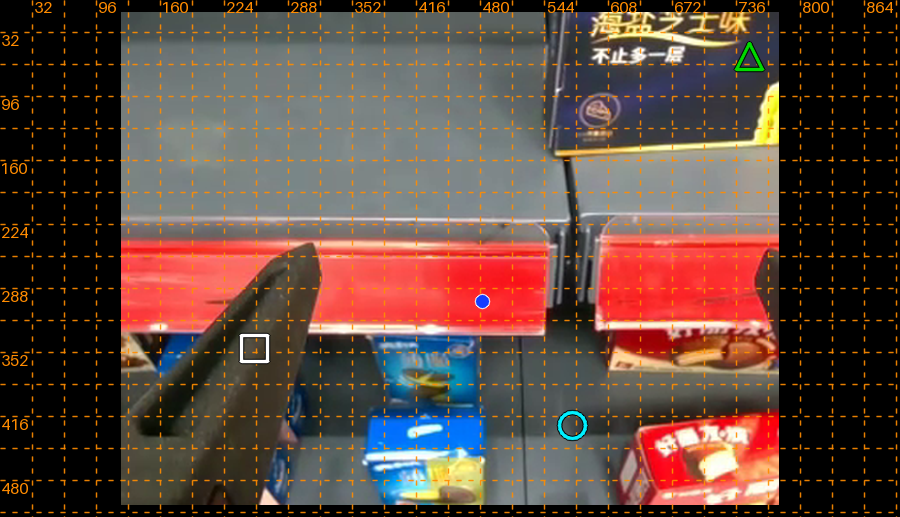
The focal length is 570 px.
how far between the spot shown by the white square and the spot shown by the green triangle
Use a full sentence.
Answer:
Measured point to point, the spot shown by the white square and the spot shown by the green triangle are 20.5 cm apart.
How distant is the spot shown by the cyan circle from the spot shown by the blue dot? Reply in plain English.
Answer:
Straight-line distance, the spot shown by the blue dot to the spot shown by the cyan circle: 40.6 cm.
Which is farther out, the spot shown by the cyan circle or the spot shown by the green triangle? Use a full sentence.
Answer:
Of the spot shown by the cyan circle and the spot shown by the green triangle, the more distant from the viewpoint is the spot shown by the cyan circle.
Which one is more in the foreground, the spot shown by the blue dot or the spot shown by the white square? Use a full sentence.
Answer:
Depth-wise, of the spot shown by the blue dot and the spot shown by the white square, the nearer is the spot shown by the white square.
